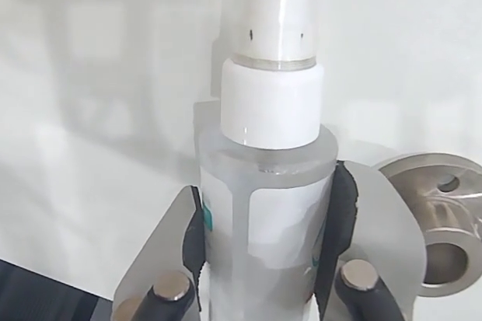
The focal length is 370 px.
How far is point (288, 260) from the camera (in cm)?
10.9
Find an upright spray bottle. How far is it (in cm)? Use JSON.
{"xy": [262, 281], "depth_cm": 11.1}
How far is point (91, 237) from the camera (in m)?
0.168
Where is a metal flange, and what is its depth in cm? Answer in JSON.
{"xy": [445, 234], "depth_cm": 11.4}
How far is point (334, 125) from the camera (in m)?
0.122
